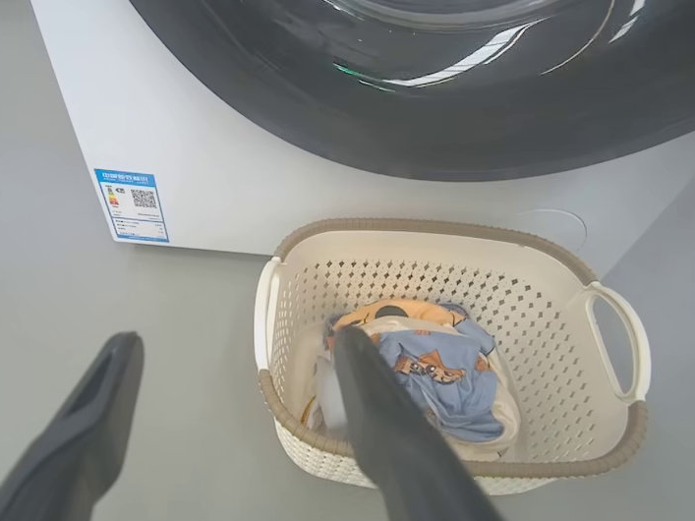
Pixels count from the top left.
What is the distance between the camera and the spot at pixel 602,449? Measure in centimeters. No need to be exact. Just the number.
38

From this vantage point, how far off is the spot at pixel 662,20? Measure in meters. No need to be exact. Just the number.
0.32

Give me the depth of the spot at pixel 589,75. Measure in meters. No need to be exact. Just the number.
0.35

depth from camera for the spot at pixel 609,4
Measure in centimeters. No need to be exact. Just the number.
32

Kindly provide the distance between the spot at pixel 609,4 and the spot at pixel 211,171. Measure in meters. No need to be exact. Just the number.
0.32

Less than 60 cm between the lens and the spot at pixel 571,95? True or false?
true

